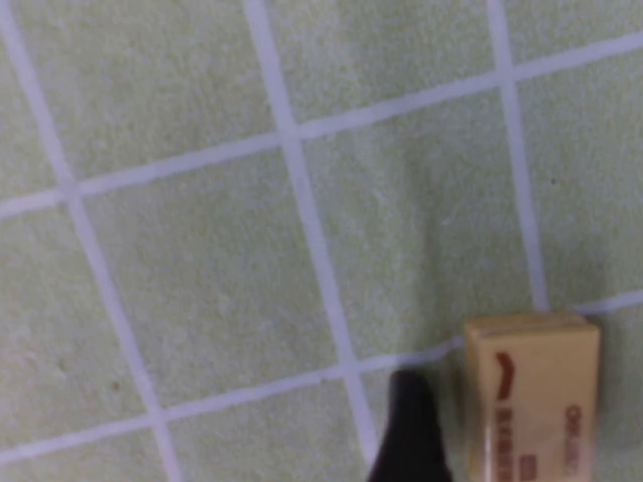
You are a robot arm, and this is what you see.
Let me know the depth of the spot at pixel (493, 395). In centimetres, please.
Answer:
Looks like 11.5 centimetres.
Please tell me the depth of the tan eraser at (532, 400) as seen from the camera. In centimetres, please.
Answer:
11.5 centimetres or so.
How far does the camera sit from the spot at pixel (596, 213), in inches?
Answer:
About 4.8 inches from the camera.
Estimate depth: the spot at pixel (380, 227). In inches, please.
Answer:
Somewhere near 4.9 inches.
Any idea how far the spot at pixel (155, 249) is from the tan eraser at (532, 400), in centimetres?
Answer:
I'd say 8.0 centimetres.
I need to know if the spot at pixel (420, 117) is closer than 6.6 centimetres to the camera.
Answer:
no
